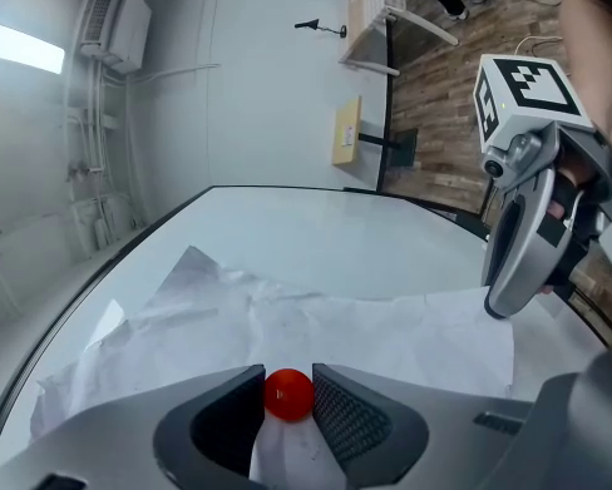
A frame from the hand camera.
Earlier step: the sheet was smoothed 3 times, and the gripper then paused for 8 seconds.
(1) Guess how far the spot located at <286, 396> is from the lens. Reply in plain English.
Solution: It's roughly 0.090 m from the lens.
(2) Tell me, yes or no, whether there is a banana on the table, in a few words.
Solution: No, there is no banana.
(3) Where along the depth axis is the point at <395, 176>, counting from the camera? Reply in plain English.
Solution: The point at <395, 176> sits about 2.102 m away.
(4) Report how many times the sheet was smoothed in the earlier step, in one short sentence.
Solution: The sheet was smoothed 3 times.
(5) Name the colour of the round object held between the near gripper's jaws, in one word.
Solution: Red
(6) What is the direct line distance between the point at <395, 176> and the point at <139, 357>? Reply in plain English.
Solution: That's roughly 2.490 m.
(7) How distant is the point at <423, 212> from the spot located at <286, 396>? Reply in plain English.
Solution: They're about 0.778 m apart.
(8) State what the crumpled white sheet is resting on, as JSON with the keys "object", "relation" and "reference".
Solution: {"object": "crumpled white sheet", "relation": "on", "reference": "white table"}
